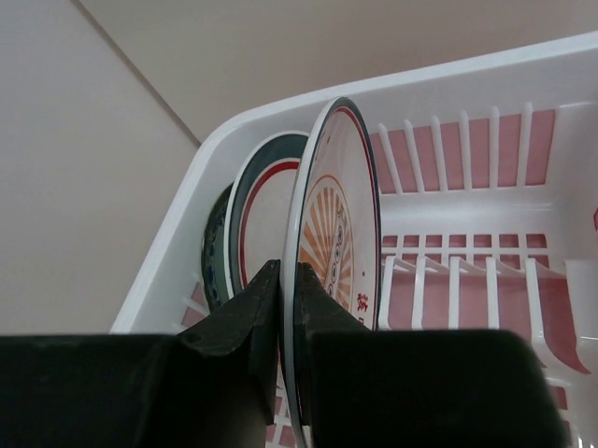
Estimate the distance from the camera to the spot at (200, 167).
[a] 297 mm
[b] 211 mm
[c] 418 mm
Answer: a
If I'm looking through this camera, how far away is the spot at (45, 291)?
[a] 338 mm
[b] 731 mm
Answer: a
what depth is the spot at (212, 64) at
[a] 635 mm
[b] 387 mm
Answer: b
